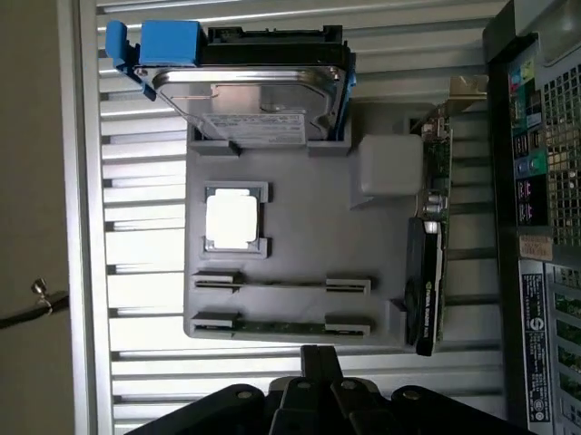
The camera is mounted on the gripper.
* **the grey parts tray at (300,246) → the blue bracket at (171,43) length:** 189 mm
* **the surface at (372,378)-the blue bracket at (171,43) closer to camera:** the blue bracket at (171,43)
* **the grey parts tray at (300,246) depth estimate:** 306 mm
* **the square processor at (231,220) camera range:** 297 mm
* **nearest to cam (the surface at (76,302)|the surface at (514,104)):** the surface at (514,104)
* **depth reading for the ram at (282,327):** 297 mm
